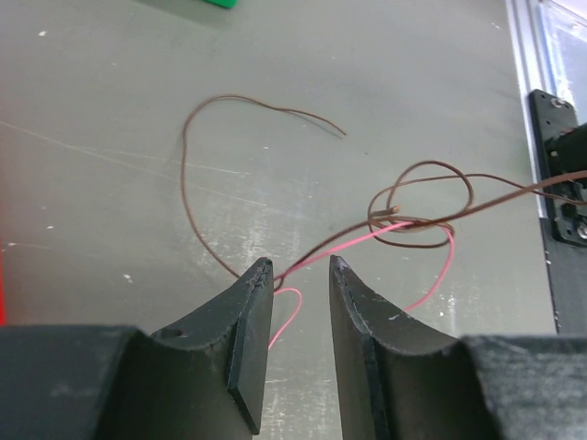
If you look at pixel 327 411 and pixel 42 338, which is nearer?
pixel 42 338

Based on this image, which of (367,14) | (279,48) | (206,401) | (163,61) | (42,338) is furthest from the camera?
(367,14)

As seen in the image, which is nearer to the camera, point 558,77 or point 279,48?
point 279,48

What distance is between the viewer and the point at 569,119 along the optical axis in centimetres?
45.2

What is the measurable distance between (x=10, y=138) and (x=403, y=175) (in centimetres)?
29.8

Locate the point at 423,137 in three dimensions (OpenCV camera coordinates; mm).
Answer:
(130, -82, 360)

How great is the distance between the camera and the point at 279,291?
10.14 inches

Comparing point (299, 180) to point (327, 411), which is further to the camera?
point (299, 180)

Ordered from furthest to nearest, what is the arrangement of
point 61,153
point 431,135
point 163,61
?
1. point 431,135
2. point 163,61
3. point 61,153

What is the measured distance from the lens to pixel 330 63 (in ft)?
1.15

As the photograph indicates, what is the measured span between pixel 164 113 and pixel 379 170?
18.6 centimetres

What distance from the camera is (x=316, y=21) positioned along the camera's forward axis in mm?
361

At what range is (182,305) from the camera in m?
0.23

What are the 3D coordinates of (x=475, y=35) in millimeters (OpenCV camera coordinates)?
(231, -233, 455)

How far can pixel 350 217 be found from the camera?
0.979ft

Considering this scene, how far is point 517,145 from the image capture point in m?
0.41

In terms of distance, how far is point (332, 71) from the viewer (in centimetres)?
34.6

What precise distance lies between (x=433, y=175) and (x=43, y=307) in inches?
12.75

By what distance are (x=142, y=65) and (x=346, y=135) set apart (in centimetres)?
17.5

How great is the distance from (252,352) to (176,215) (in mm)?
180

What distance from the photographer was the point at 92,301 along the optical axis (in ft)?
0.71

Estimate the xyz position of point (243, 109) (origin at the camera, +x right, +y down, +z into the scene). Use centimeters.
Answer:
(-4.1, -9.0, 29.7)

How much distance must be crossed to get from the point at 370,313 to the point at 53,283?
201 mm
